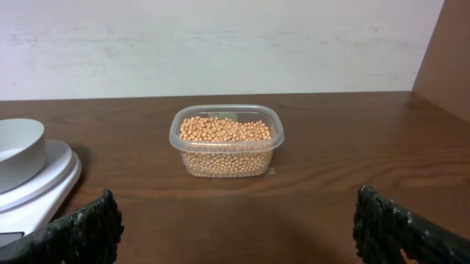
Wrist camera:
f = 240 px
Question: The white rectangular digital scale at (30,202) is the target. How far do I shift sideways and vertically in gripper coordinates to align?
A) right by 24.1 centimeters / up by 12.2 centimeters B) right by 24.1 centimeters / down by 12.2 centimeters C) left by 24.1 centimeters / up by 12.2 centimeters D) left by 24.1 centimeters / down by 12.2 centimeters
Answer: D) left by 24.1 centimeters / down by 12.2 centimeters

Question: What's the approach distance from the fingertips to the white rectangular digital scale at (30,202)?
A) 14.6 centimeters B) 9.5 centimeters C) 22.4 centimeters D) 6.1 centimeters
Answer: A) 14.6 centimeters

